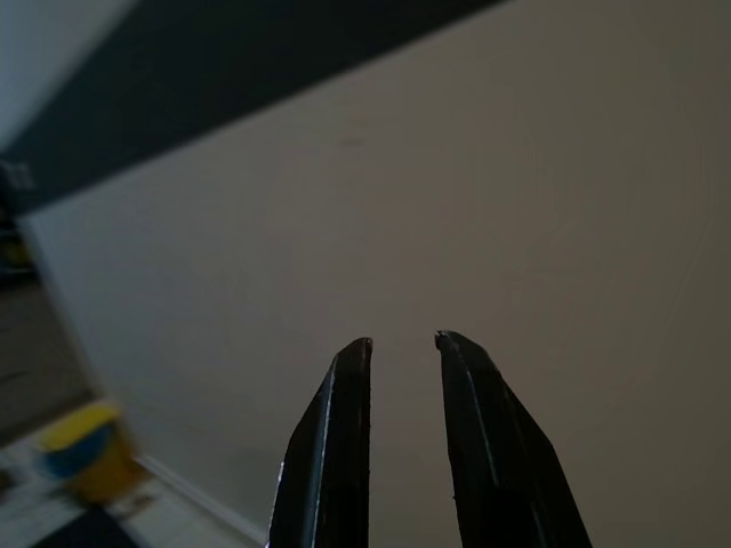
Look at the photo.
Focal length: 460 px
1. What's the z-distance of the spot at [450, 113] from the camera?
381 mm.
2. Measure the spot at [548, 288] to the spot at [452, 360], straight line.
327 mm.
3. How far does the spot at [452, 360] lie from the point of view of this shot?
94 mm.
4. what is distance of the spot at [441, 55] to the camera
366 mm.
